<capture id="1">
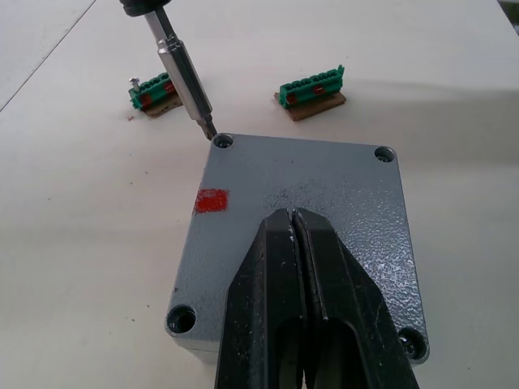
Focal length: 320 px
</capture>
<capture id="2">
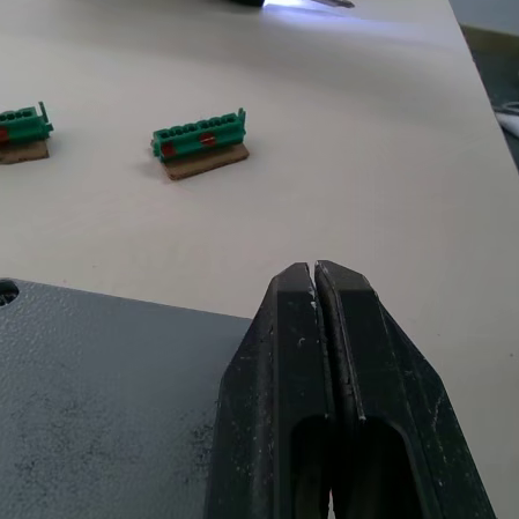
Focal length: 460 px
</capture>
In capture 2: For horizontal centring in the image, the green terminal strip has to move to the right.
